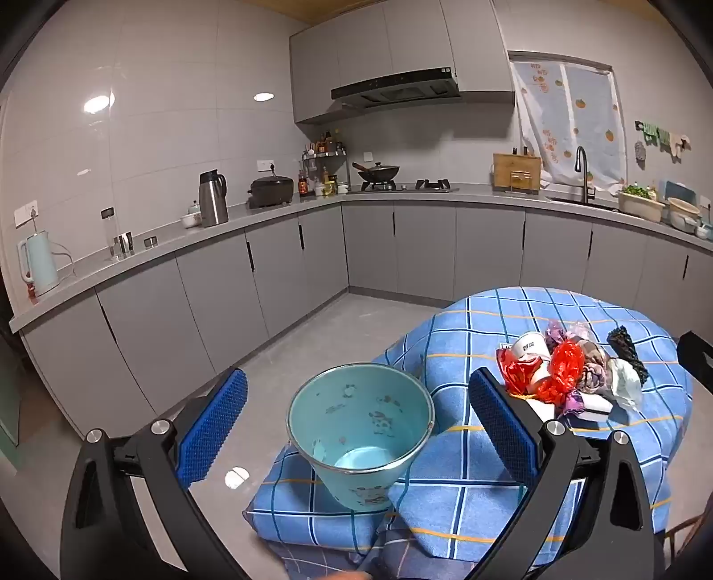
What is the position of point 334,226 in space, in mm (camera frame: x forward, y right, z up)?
(1897, -156, 468)

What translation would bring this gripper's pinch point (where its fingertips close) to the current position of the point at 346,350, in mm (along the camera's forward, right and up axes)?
(1401, -57, -282)

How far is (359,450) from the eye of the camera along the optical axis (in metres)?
0.52

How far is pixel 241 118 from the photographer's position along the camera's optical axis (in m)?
1.61

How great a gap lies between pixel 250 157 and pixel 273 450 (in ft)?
6.26

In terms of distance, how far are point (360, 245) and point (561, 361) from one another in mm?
1752

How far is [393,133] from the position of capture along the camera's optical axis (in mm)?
2017

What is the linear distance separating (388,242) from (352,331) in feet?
2.12

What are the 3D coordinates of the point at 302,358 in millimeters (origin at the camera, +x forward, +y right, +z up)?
(1487, -305, -358)

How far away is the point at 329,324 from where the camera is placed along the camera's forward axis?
179.9cm

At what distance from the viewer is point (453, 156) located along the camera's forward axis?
1856 millimetres

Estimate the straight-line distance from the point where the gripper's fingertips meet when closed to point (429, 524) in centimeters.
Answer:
27.5

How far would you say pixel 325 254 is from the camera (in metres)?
1.87

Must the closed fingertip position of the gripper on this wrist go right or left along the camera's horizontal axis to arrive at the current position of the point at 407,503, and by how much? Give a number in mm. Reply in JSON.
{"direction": "right", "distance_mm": 65}

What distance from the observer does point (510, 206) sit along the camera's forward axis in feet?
4.36

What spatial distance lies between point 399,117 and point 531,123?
3.538 feet

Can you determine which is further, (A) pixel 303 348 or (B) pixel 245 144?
(B) pixel 245 144

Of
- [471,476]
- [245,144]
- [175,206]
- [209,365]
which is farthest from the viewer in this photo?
[245,144]

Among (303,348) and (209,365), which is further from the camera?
(303,348)

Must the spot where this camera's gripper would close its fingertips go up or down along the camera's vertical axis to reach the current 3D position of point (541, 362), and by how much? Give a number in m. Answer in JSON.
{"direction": "down", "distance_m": 0.064}

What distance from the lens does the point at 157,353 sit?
93.8 centimetres

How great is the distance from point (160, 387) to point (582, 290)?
229.2 cm

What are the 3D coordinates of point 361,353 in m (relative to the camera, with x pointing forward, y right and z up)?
(1.493, 0.022, -0.327)

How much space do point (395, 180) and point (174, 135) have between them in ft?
5.71

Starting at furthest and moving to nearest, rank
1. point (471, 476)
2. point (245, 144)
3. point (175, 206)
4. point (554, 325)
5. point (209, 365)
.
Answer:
point (245, 144) > point (175, 206) > point (209, 365) > point (554, 325) > point (471, 476)

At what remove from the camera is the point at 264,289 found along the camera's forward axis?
4.747 feet
